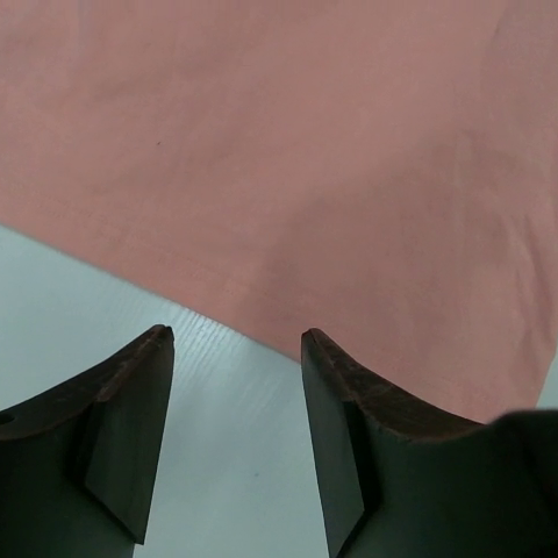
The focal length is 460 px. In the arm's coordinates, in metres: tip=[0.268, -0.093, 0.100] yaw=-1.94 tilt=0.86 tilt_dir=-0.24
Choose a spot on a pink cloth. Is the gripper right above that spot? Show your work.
Pink cloth: pixel (387, 174)
Spot straight below the gripper: (267, 310)
Gap right in the image: about 0.059 m
Gap up in the image: about 0.068 m
Image right, in the arm's axes = (cos(yaw), sin(yaw)) = (cos(-1.94), sin(-1.94)) = (-0.361, -0.933)
Image up, in the arm's axes = (-sin(yaw), cos(yaw)) = (0.933, -0.361)
Move = gap right * image right + gap up * image up = 0.059 * (-0.361, -0.933) + 0.068 * (0.933, -0.361) = (0.042, -0.080) m
Target = tip + move = (0.268, -0.093) + (0.042, -0.080) = (0.310, -0.173) m
Length of the move = sqrt(0.042^2 + (-0.080)^2) = 0.090 m
Lined up (within 0.02 m)? 0.090 >= 0.02, so no
